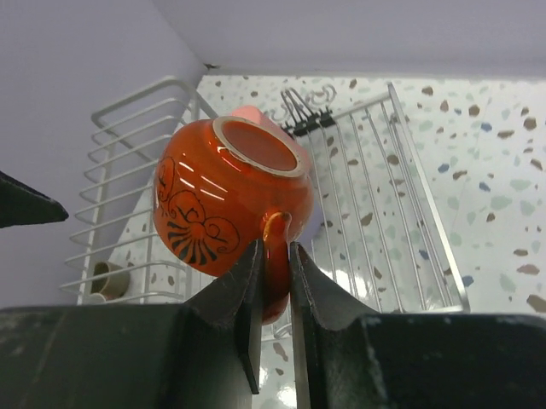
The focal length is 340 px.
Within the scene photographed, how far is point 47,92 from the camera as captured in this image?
0.57 metres

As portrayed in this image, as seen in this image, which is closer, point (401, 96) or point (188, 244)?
point (188, 244)

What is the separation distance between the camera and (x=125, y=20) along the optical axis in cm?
64.8

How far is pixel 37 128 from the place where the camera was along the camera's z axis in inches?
22.49

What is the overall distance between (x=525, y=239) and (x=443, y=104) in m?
0.23

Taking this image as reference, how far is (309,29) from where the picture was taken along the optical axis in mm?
581

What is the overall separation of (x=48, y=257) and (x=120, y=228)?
14.5cm

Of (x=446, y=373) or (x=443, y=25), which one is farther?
(x=443, y=25)

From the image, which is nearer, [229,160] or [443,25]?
[229,160]

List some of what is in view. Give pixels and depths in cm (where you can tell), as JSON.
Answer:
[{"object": "small beige cup", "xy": [106, 280]}, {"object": "pink tumbler", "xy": [256, 113], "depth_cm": 41.8}]

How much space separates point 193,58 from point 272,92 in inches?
10.47

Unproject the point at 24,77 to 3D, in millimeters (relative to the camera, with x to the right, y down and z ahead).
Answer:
(-416, -215, 540)

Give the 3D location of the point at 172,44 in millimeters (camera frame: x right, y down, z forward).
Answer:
(-240, -371, 748)

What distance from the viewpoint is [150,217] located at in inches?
26.96

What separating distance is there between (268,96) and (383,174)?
30.0 cm

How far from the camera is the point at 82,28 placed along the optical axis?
23.28 inches

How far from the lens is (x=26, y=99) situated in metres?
0.55

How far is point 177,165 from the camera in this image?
0.15 m
